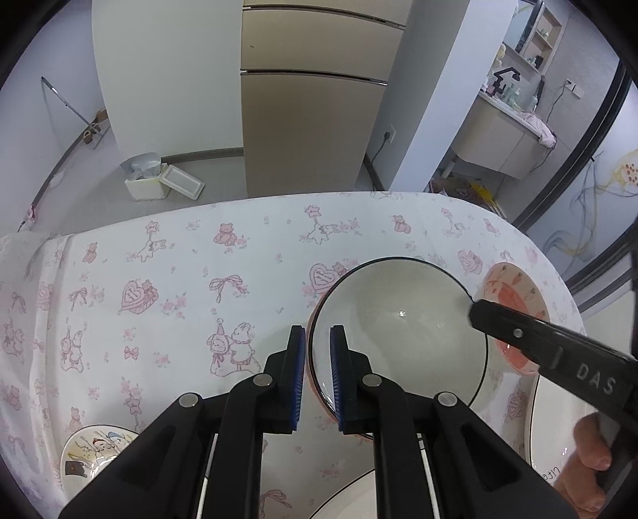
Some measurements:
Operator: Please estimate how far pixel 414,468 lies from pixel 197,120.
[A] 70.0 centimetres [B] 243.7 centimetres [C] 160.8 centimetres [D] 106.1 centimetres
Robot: [C]
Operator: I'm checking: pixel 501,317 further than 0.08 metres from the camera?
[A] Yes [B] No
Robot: [A]
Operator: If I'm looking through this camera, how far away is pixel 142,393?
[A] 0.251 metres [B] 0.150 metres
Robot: [B]
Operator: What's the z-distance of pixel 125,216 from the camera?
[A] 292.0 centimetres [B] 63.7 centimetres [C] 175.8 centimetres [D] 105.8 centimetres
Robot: [D]
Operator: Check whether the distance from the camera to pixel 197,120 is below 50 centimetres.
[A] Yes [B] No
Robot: [B]
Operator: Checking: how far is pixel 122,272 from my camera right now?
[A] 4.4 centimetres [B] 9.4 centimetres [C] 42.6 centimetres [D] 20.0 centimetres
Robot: [D]
